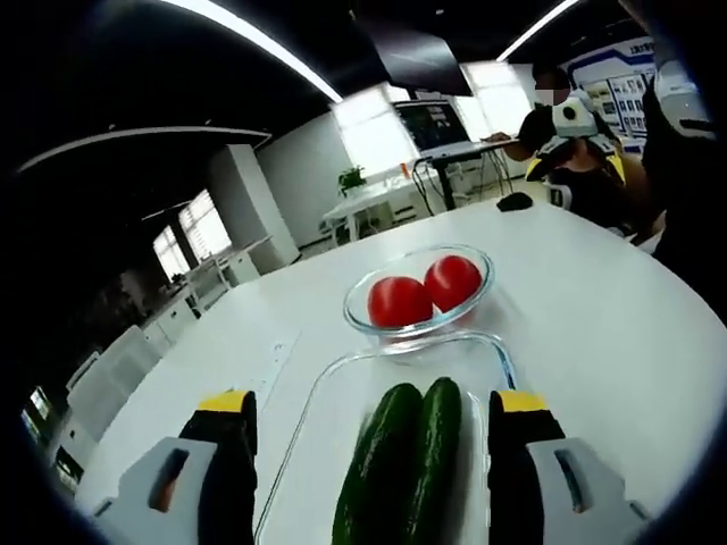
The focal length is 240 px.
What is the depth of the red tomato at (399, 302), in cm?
24.8
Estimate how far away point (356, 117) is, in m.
3.79
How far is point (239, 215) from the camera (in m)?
3.50
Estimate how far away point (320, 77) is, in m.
2.41
